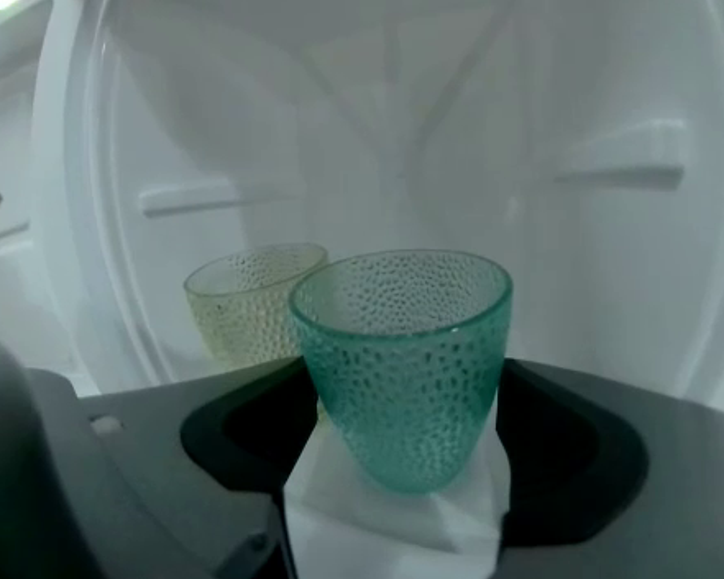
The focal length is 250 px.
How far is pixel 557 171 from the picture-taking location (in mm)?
119

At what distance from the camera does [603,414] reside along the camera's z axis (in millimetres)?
36

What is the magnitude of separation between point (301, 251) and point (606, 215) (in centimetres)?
20.6

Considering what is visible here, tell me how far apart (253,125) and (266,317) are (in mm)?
173

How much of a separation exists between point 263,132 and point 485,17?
20.4 cm

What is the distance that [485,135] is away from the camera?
13.8 centimetres

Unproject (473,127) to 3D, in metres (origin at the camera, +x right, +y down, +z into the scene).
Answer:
(0.077, -0.115, 0.140)

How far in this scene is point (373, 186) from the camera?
194 millimetres

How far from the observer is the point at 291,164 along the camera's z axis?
0.217m

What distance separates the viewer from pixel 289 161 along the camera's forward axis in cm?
21.4

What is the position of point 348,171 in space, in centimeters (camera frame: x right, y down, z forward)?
(-1.4, -10.1, 19.9)

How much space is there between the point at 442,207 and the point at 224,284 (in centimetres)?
15.7

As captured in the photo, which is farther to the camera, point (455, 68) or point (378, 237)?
point (378, 237)

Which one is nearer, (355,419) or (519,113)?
(355,419)

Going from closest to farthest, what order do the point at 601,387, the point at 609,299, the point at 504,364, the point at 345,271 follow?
the point at 601,387
the point at 504,364
the point at 345,271
the point at 609,299

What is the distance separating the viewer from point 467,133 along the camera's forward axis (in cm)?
14.4

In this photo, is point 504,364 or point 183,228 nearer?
point 504,364

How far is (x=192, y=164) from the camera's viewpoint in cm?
14.4

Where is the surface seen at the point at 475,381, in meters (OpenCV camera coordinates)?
(0.030, 0.026, 0.062)

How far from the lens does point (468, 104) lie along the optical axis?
13.4 centimetres

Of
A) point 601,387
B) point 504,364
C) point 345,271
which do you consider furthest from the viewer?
point 345,271

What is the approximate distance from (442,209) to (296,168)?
5.74 inches

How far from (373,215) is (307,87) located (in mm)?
139
